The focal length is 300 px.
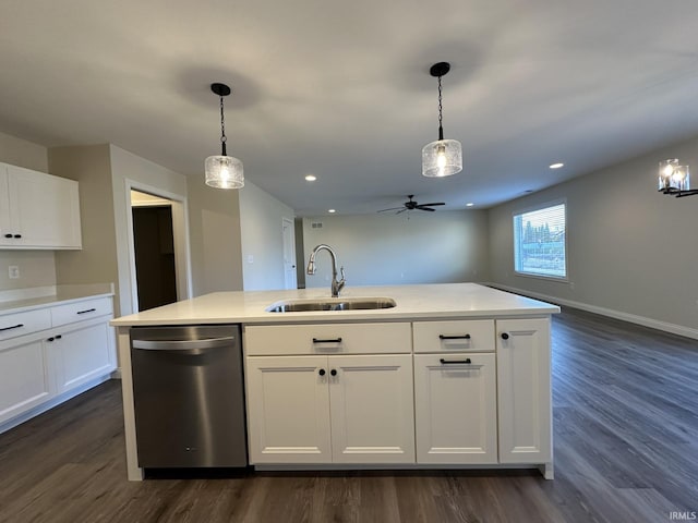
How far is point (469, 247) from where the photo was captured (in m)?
9.26

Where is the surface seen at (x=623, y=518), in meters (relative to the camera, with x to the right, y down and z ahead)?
(1.20, 1.12, 1.32)

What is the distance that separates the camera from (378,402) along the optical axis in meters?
1.58

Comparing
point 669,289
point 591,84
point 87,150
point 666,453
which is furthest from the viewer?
point 669,289

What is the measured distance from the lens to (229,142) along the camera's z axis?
3.04 meters

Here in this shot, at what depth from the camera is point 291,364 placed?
1.59 meters

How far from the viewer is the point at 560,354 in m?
3.24

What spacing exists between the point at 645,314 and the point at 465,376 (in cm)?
446

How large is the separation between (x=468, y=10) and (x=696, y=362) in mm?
3788

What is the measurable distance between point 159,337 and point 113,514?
0.83 meters

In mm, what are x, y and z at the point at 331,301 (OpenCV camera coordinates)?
(-129, 285, 2162)

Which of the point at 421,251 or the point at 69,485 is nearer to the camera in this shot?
the point at 69,485

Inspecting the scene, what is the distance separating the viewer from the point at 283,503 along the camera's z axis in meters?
1.46

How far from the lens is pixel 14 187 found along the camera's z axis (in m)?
2.52

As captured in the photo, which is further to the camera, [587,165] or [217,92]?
[587,165]

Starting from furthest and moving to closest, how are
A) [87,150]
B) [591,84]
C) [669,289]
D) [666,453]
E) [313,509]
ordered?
[669,289]
[87,150]
[591,84]
[666,453]
[313,509]

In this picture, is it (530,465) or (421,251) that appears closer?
(530,465)

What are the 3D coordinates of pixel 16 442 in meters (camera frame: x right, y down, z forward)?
(-2.24, 1.23, 2.04)

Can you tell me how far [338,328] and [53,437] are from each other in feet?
7.33

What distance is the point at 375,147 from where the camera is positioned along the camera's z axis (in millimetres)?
3396

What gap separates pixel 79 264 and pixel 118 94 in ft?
6.20

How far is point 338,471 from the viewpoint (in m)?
1.68

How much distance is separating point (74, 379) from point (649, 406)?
4578mm
